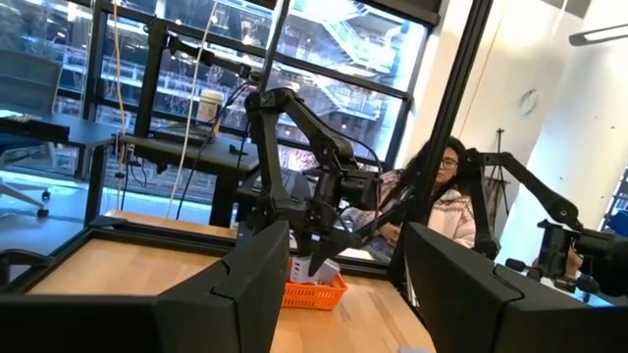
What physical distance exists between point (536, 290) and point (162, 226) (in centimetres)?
86.3

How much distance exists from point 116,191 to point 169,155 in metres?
1.62

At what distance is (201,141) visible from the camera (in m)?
1.26

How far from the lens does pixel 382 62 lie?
3598 mm

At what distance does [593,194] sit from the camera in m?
2.82

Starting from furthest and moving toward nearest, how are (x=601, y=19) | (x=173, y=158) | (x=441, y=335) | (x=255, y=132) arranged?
1. (x=601, y=19)
2. (x=173, y=158)
3. (x=255, y=132)
4. (x=441, y=335)

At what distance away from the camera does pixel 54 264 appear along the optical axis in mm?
555

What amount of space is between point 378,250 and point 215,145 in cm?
80.6

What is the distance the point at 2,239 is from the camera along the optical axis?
2015 mm

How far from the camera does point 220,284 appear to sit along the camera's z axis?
63mm

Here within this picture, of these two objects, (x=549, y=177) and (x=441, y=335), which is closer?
(x=441, y=335)

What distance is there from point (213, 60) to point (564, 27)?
11.675 feet

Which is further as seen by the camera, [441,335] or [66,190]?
[66,190]

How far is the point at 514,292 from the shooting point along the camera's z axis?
0.06 m

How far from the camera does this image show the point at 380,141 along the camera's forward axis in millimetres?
3852

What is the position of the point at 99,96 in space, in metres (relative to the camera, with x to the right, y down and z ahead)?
(-2.174, -0.833, 3.145)

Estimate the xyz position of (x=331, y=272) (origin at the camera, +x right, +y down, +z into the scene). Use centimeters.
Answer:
(2.9, 18.9, 65.1)

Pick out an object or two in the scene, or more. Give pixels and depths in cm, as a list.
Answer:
- person (446, 196): 149.4 cm
